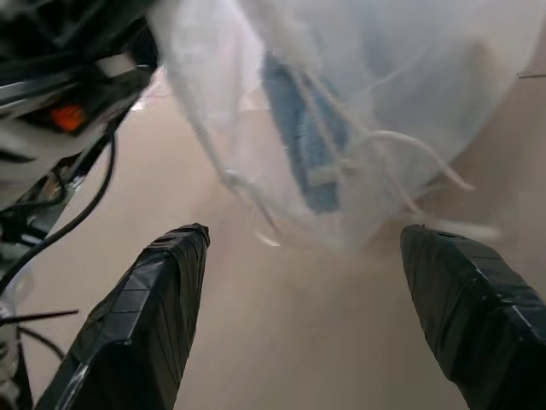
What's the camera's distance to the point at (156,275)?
66 mm
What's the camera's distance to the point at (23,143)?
118 mm
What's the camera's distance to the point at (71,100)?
116 mm
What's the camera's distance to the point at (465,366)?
67 mm
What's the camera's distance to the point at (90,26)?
104 mm
